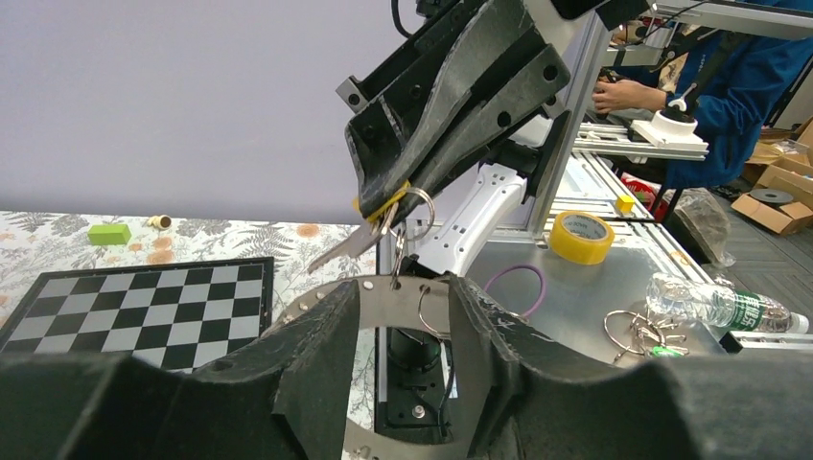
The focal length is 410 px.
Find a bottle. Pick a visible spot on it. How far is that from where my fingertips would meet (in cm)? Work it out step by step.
Where the fingertips would meet: pixel (402, 286), depth ≈ 14.9 cm
Bottle: pixel (682, 299), depth ≈ 62.1 cm
Ahead = object depth − fingertip depth = 62.1 − 14.9 = 47.2 cm
Right of the fingertips ≈ 41.8 cm
Down from the fingertips ≈ 8.0 cm
Straight-line distance = √(ahead² + right² + down²) = √(47.2² + 41.8² + 8.0²) = 63.6 cm
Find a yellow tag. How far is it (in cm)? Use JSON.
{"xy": [402, 191], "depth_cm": 15.4}
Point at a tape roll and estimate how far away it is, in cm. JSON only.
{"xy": [583, 235], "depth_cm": 75.0}
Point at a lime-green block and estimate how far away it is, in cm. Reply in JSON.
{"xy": [111, 234], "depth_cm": 66.5}
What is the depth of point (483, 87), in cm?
18.5
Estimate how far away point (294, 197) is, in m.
0.760
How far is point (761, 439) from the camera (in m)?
0.029
